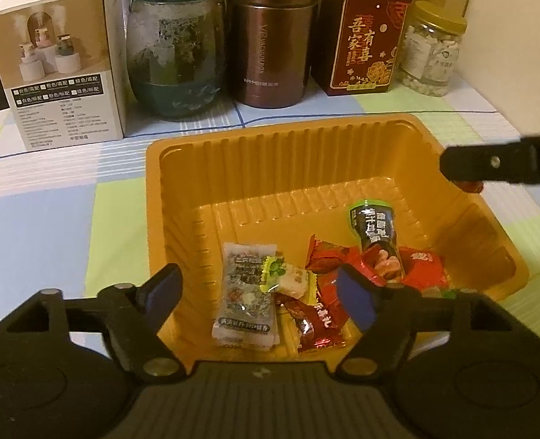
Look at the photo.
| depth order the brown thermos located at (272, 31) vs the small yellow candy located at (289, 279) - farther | brown thermos |
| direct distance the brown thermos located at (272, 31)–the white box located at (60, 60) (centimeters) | 23.6 |
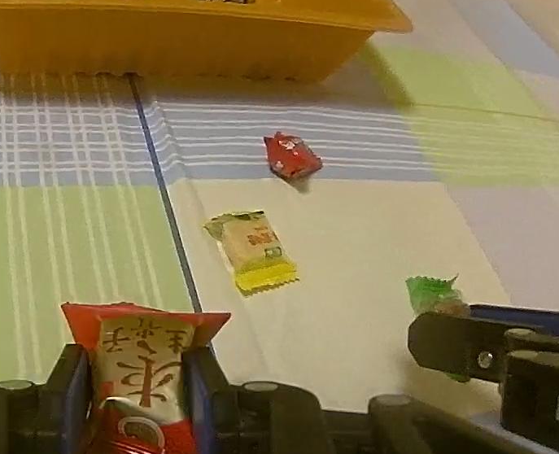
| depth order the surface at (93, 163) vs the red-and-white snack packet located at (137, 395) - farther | surface at (93, 163) |
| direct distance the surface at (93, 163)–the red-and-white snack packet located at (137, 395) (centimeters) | 18.0 |
